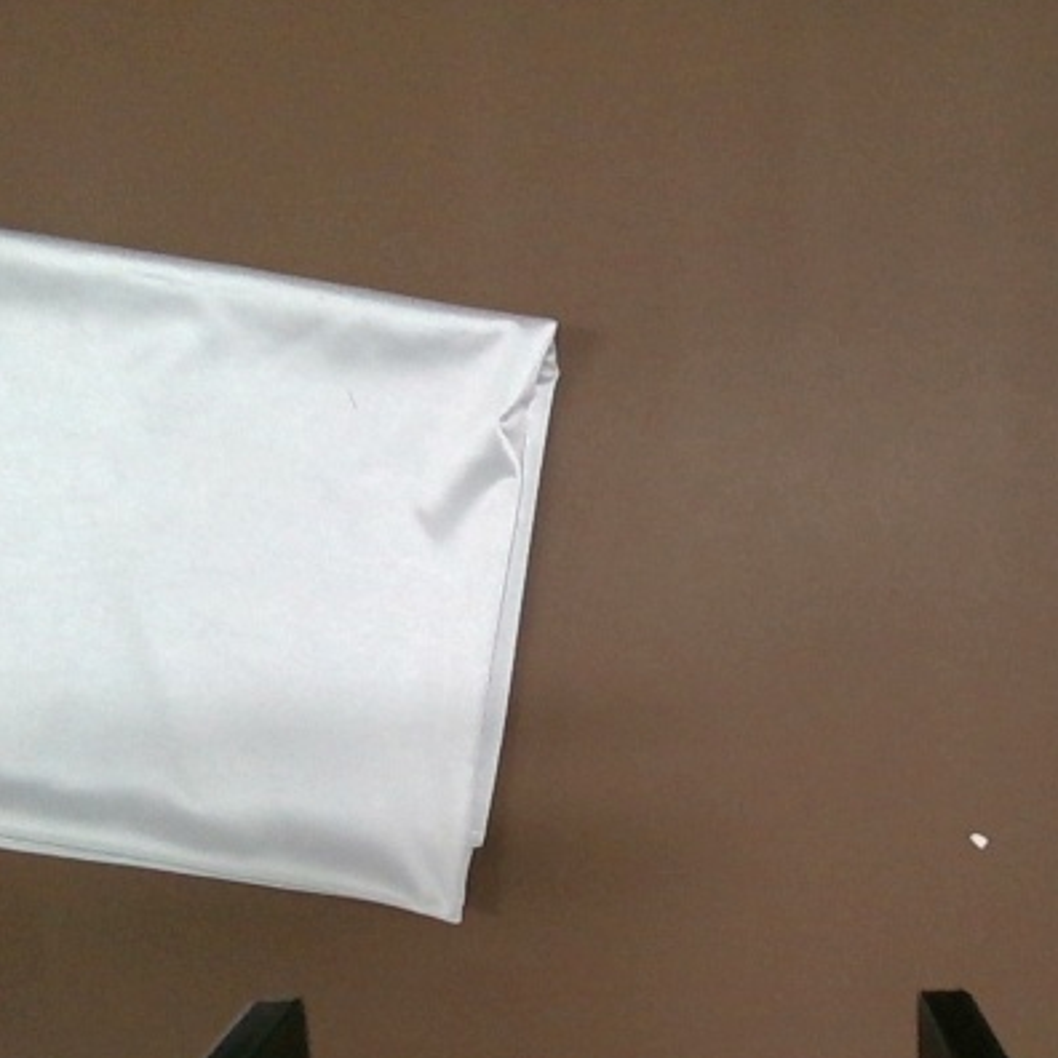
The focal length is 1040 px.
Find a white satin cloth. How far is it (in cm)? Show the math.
Pixel: (177, 527)
Endpoints: (102, 859), (195, 263)
Size in the image = √((195 − 102)² + (859 − 263)²) = 603 px
Real size ≈ 34.7 cm
Depth = focal length × real size / size in the image = 1040 × 34.7 / 603 = 59.8 cm
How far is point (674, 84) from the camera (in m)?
0.587
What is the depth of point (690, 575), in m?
0.600
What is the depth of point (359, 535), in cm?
59.1
